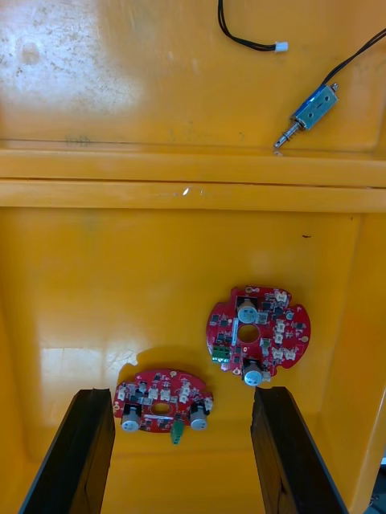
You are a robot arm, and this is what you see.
distance camera the circuit board located at x=265, y=327 -> 27.8 cm
Could you tell me the width of the circuit board located at x=265, y=327? -> 9.1 cm
